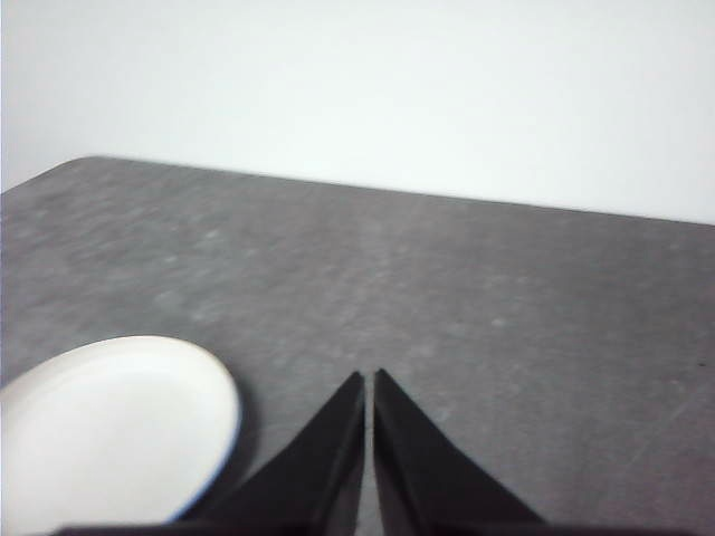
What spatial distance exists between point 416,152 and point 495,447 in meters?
0.473

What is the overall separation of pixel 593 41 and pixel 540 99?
0.088 m

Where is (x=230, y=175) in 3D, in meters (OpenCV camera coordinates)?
(-0.235, -0.157, 0.872)

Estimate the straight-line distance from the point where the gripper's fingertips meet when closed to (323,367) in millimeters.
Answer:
370

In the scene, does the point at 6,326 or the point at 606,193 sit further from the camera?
the point at 606,193

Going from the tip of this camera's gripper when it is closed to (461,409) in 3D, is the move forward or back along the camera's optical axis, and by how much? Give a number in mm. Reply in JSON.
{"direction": "forward", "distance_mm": 315}

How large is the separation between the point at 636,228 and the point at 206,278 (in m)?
0.565

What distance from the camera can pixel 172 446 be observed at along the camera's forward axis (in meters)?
0.409

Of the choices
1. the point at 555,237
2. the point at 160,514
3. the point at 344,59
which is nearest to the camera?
the point at 160,514

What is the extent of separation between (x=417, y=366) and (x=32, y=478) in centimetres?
32.8

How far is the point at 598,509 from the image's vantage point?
0.360 m

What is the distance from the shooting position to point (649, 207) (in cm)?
69.1

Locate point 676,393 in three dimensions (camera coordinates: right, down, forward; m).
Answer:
(0.272, 0.112, 0.444)

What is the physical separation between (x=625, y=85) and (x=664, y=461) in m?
0.448

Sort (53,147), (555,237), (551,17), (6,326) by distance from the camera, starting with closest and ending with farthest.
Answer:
(6,326)
(551,17)
(555,237)
(53,147)

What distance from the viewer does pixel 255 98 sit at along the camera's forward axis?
79.4 centimetres

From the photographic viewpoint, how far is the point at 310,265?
2.079ft

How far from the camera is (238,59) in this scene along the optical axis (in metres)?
0.766

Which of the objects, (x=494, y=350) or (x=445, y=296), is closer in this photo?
(x=494, y=350)

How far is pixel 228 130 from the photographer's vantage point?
2.759 ft

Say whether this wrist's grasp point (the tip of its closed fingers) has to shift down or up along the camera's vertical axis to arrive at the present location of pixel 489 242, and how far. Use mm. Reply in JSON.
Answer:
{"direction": "up", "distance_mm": 61}

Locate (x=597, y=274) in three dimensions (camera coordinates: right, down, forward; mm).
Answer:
(272, 9, 597)

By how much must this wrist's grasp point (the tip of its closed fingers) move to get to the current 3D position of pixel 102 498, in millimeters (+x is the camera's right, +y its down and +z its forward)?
(-196, 142, 251)

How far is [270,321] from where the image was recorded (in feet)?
1.796

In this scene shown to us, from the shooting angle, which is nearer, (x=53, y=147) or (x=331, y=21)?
(x=331, y=21)

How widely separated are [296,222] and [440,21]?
328mm

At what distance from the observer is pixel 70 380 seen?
0.463m
